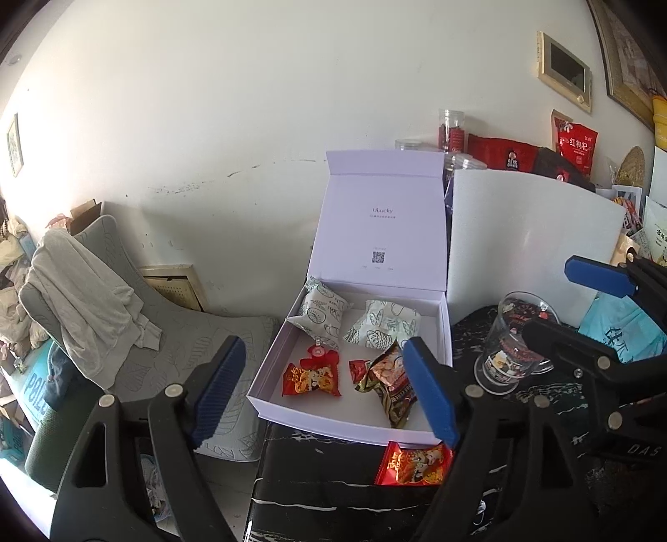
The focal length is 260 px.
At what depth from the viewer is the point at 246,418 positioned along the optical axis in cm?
54.7

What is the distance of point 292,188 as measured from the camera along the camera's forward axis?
24.06 inches

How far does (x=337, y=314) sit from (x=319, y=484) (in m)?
0.235

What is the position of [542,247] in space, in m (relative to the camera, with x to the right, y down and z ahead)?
(0.345, -0.032, 0.299)

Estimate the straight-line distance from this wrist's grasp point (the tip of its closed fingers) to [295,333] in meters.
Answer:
0.257

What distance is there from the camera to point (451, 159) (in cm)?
41.3

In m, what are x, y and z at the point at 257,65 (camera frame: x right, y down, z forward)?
(-0.158, -0.464, 0.437)

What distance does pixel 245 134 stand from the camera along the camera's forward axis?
53.9cm

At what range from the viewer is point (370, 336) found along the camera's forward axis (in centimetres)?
33.5

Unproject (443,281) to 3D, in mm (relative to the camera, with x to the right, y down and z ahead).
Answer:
(182, 22, 365)

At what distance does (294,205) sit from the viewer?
63.6cm

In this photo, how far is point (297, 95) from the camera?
0.478m

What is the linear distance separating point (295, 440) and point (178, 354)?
0.601 metres

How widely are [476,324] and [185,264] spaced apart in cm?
85.9

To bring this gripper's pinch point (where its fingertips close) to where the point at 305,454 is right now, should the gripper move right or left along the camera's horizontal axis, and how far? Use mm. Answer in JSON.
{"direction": "left", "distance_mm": 24}

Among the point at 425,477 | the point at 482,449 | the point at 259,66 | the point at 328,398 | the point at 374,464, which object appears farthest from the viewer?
the point at 259,66

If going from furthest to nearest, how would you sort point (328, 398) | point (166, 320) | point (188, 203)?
1. point (166, 320)
2. point (188, 203)
3. point (328, 398)

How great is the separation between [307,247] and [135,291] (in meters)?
0.591

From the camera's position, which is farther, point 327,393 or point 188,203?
point 188,203

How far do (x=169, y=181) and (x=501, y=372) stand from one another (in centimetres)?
86.5

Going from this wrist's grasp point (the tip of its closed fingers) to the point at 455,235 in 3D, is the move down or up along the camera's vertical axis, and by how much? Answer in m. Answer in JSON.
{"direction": "up", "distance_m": 0.076}

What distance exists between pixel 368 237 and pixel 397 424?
0.954 feet

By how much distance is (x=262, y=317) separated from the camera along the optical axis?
0.854 metres

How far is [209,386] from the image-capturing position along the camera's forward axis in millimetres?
74

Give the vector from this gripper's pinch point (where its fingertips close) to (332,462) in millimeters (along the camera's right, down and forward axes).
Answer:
(7, 188, 100)

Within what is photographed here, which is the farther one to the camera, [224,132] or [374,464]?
[224,132]

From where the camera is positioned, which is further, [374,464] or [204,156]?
[204,156]
